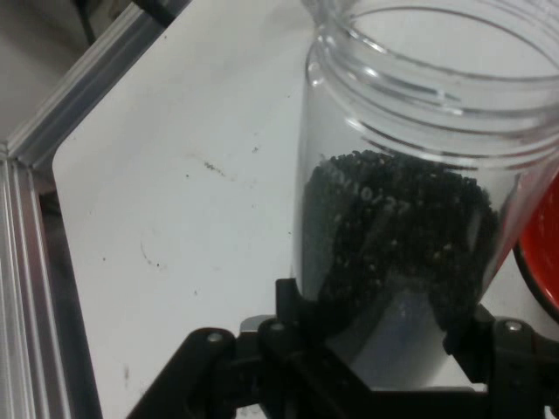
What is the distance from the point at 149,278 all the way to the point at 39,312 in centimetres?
30.2

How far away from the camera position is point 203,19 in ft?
2.23

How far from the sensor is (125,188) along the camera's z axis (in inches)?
24.92

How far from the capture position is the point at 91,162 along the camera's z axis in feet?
2.32

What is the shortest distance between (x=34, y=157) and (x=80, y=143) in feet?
0.99

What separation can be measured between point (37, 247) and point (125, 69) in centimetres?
34.4

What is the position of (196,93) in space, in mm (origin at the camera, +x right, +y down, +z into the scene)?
(-98, -137, 625)

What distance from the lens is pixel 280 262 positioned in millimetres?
448

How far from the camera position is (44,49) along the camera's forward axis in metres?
1.71

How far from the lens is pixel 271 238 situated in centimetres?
46.6

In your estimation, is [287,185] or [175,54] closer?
[287,185]

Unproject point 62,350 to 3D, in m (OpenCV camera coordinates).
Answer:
(-0.298, 0.195, 0.734)

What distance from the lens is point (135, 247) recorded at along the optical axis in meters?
0.57

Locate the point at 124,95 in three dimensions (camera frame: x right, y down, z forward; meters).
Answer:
(-0.211, -0.155, 0.723)

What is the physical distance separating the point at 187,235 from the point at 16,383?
1.114 ft

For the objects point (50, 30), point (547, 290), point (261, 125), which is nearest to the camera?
point (547, 290)

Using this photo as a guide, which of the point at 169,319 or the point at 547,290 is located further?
the point at 169,319

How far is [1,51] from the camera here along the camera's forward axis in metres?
1.45

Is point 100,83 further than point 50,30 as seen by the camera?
No

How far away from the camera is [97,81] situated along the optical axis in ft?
3.10

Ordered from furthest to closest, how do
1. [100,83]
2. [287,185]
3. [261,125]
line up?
[100,83] > [261,125] > [287,185]

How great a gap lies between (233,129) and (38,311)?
0.42m

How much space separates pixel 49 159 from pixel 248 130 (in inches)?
24.03
